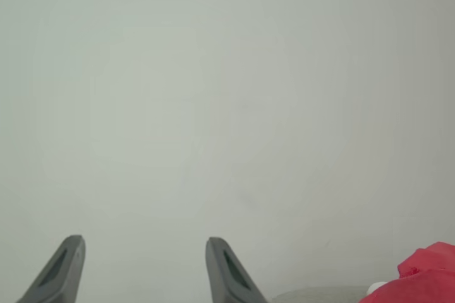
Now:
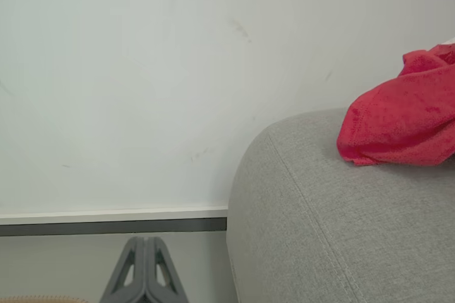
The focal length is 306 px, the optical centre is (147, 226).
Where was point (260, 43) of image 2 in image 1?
[267, 216]
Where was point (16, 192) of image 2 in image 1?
out of view
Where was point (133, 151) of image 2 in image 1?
[142, 296]
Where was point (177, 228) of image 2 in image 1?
out of view
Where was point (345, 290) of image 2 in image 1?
out of view
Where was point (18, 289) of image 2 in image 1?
out of view
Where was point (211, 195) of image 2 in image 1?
out of view
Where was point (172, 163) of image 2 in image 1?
out of view
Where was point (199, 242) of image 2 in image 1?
out of view
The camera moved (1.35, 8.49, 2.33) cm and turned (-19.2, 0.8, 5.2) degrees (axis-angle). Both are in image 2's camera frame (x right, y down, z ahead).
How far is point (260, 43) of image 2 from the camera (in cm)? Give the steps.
Match in image 1: (267, 216)
Lens distortion: too large to triangulate
Depth ~ 49.7 cm
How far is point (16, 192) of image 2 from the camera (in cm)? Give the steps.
Match in image 1: out of view, so can't triangulate
Depth ~ 73.2 cm
